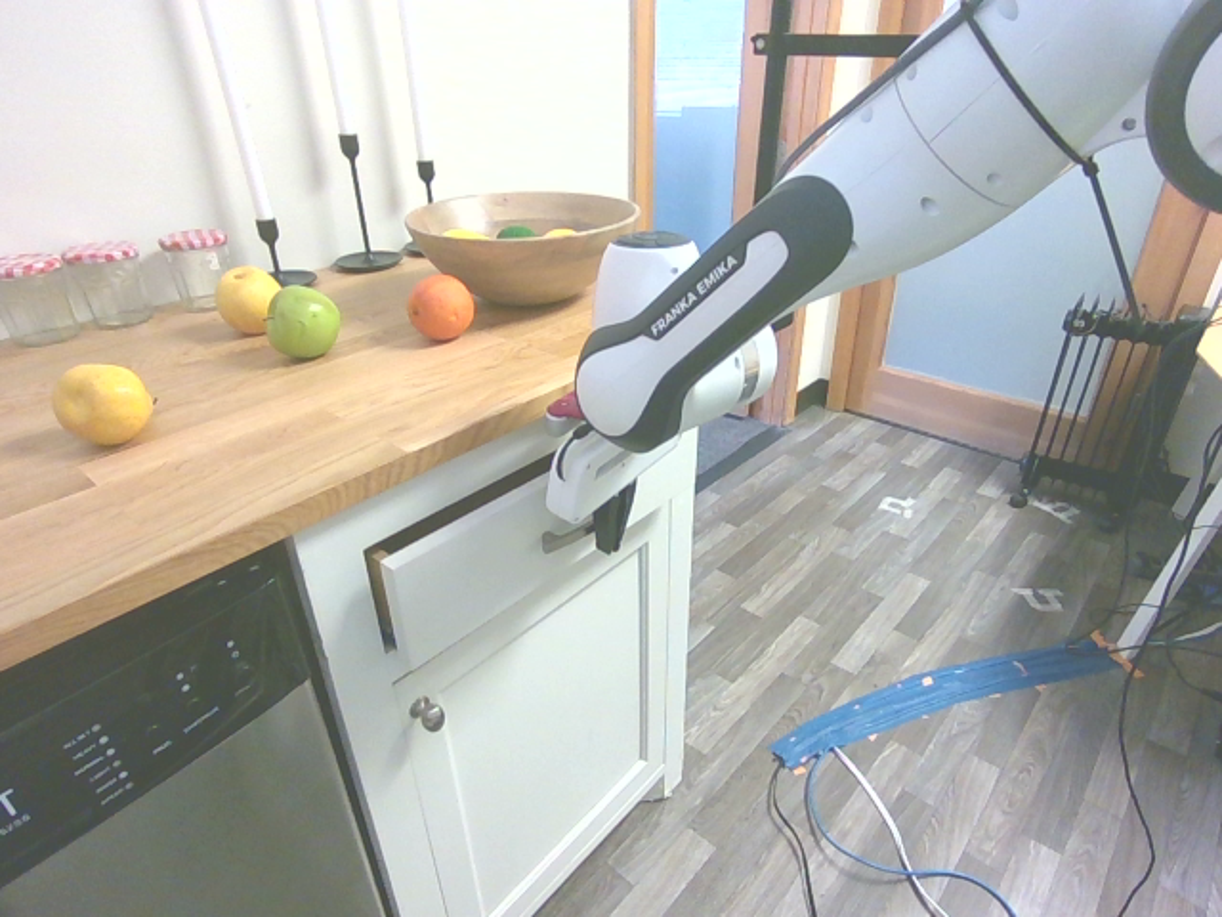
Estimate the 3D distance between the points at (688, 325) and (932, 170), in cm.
16.7
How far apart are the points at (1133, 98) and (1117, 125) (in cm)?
1.3
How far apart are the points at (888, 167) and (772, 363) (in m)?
0.214
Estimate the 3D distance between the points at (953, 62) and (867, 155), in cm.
5.9
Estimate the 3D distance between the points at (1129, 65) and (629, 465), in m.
0.492
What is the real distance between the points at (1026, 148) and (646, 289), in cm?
29.6
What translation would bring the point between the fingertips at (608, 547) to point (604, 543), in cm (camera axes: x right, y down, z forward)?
-0.4, -0.6, -1.3
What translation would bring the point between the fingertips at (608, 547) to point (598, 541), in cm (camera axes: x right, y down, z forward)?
-1.0, -0.7, -0.8
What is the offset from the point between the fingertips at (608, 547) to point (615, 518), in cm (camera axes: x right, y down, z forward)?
0.8, -3.5, -4.1
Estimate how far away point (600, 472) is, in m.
0.708
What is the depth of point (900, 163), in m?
0.413
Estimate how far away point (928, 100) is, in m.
0.403
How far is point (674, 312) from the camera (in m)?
0.499
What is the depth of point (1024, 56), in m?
0.367
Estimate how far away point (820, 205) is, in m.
0.425
